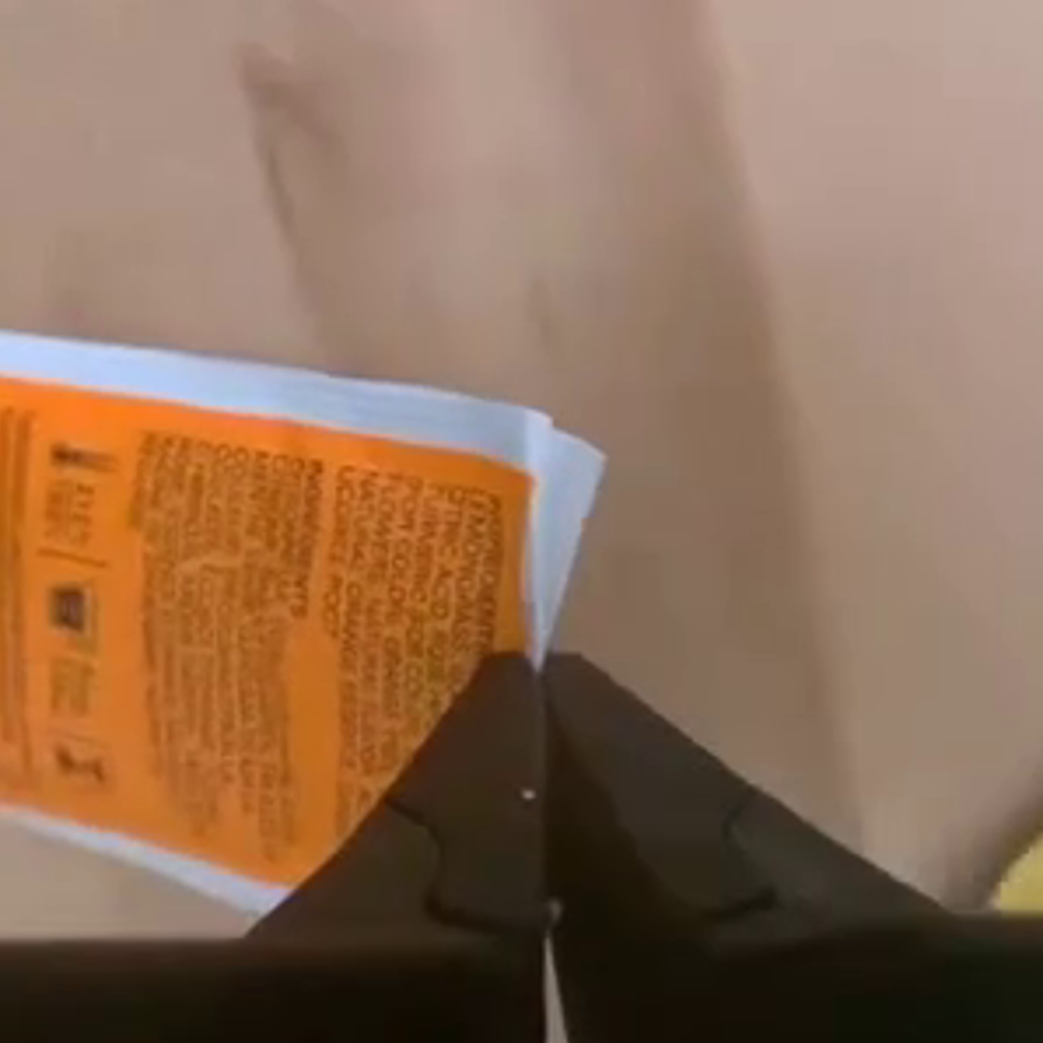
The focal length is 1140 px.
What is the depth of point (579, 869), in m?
0.082
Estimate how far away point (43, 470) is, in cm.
13.8
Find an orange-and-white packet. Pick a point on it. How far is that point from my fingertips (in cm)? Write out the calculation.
Where the fingertips would meet: pixel (543, 706), depth ≈ 10.9 cm
Orange-and-white packet: pixel (274, 537), depth ≈ 12.9 cm
Forward = object depth - fingertip depth = 12.9 - 10.9 = 2.0 cm
Right of the fingertips ≈ -2.9 cm
Down from the fingertips ≈ -1.6 cm
Total distance = sqrt(forward^2 + right^2 + down^2) = sqrt(2.0^2 + (-2.9)^2 + (-1.6)^2) = 3.9 cm
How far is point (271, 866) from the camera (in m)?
0.136
